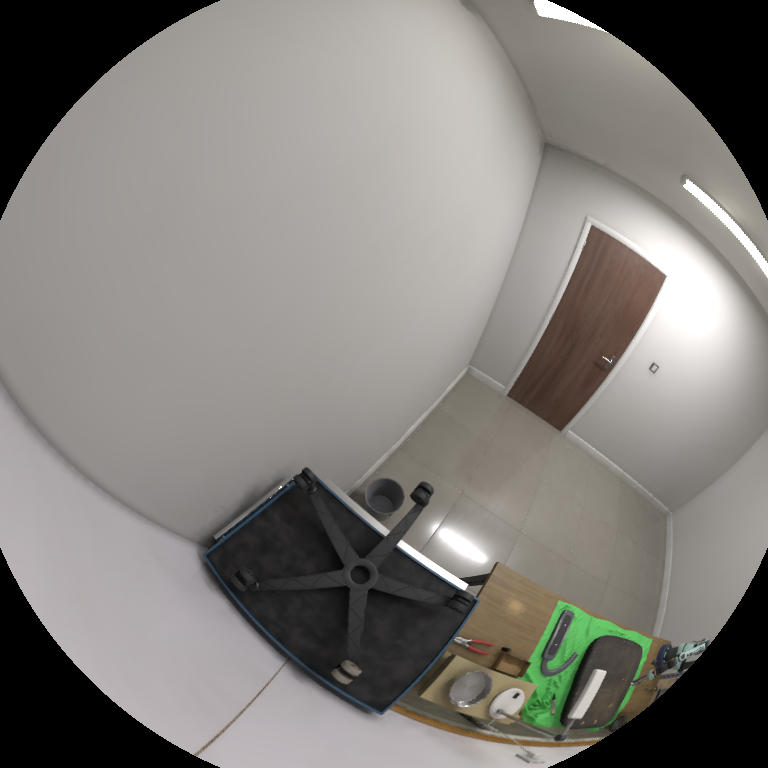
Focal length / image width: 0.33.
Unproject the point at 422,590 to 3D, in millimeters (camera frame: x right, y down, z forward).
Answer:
(98, 525, 483)

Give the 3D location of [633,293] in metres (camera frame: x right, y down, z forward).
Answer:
(2.049, -0.743, 1.236)

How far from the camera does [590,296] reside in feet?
5.04

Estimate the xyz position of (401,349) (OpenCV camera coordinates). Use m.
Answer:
(0.072, -0.143, 1.033)

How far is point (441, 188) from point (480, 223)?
0.48 m

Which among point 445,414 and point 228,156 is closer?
point 228,156

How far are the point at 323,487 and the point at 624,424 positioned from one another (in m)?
2.84

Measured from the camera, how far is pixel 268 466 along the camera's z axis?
70.1 cm

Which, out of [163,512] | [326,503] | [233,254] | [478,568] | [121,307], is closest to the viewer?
[121,307]

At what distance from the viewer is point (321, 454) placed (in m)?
0.96

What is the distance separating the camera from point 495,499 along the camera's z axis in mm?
1720

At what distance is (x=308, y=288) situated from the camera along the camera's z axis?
0.48 metres

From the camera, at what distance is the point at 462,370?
261.2cm

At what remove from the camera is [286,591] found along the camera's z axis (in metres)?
0.48

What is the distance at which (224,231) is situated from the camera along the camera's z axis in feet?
0.90

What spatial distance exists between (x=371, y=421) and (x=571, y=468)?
2.23 metres

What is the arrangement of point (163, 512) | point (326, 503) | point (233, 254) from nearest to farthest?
point (233, 254) → point (163, 512) → point (326, 503)

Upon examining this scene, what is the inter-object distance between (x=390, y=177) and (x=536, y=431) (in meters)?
2.62

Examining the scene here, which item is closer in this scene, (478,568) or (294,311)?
(294,311)

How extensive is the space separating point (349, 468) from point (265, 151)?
1383 millimetres

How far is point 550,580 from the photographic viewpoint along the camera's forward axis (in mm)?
1202

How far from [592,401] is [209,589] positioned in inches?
117.03

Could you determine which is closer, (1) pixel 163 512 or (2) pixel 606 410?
(1) pixel 163 512
